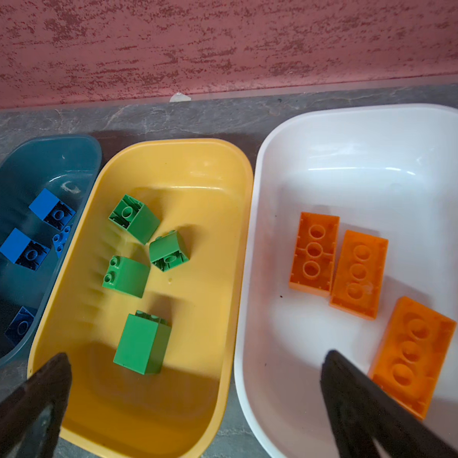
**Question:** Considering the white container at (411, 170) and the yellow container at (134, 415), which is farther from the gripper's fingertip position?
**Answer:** the white container

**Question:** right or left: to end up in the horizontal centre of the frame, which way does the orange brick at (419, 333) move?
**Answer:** left

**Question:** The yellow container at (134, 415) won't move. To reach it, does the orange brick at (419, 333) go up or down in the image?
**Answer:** down

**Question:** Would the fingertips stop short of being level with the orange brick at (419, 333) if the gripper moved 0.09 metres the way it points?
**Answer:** no

